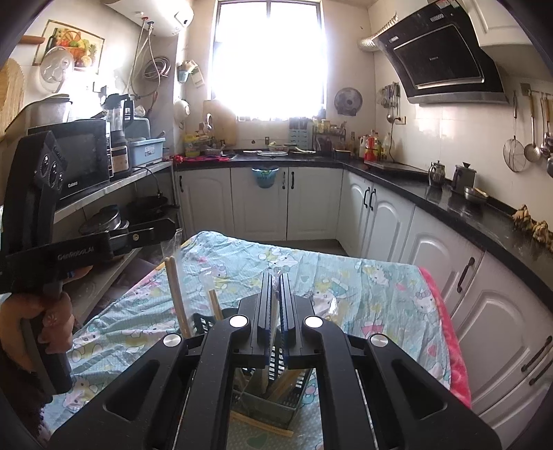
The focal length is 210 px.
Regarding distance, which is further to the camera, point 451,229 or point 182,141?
point 182,141

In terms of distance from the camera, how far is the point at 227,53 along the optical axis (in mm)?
1574

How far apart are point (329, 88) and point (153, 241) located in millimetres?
2159

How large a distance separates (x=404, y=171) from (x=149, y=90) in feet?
6.42

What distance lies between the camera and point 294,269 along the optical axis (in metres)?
0.57

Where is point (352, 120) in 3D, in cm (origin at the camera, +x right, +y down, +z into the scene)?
(76.2, -104.9, 180.0)

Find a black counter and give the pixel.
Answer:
[467, 208]

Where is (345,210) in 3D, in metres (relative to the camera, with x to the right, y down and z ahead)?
(0.527, -0.128, 1.516)

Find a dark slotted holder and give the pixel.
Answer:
(204,324)

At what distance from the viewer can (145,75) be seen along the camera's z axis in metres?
1.14

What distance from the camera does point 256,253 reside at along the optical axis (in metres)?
0.64

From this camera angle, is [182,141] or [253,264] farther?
[182,141]

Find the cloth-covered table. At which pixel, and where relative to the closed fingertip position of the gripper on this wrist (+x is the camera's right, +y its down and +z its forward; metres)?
[363,287], offset (0.217, 0.112, 0.348)

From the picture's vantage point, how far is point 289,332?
0.07 metres

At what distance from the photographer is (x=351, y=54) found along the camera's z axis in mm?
1543

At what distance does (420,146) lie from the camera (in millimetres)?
1236

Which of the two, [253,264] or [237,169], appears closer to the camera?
[253,264]

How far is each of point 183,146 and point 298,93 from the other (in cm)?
121.9

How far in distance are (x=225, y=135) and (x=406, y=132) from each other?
5.266 ft

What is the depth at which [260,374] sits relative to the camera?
0.711ft
